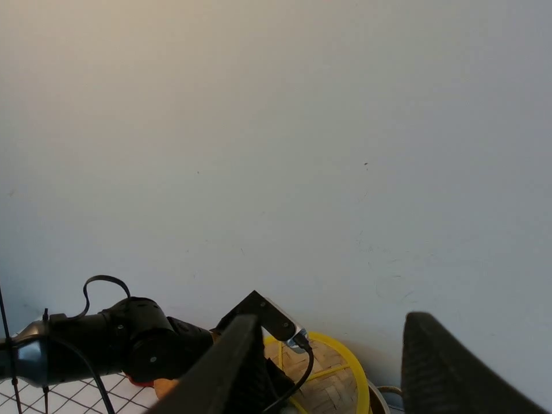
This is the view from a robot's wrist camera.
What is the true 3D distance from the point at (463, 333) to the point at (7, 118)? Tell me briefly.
Around 33.0 inches, point to point.
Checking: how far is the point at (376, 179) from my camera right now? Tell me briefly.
26.7 inches from the camera.
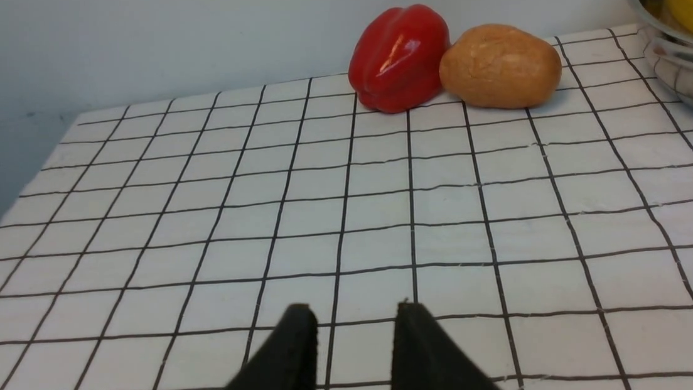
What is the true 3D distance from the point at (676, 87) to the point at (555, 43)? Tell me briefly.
Around 5.9 inches, point to point.
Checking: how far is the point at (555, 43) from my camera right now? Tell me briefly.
20.7 inches from the camera.
